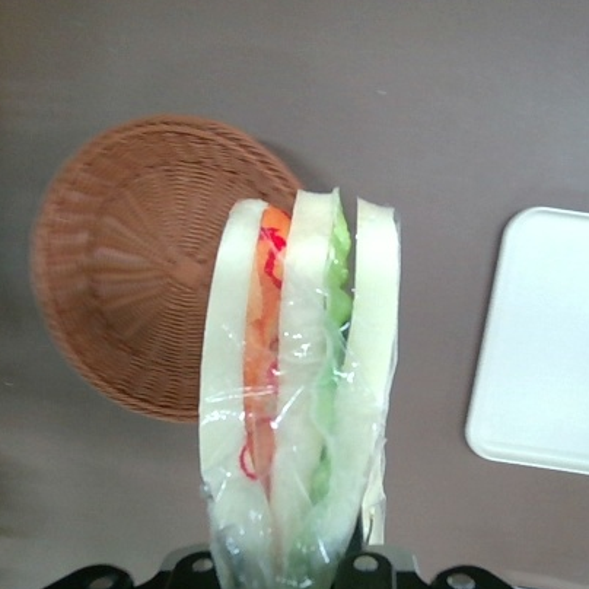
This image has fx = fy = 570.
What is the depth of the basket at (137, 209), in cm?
56.2
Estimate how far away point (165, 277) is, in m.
0.586
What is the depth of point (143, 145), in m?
0.530
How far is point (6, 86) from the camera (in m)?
0.569
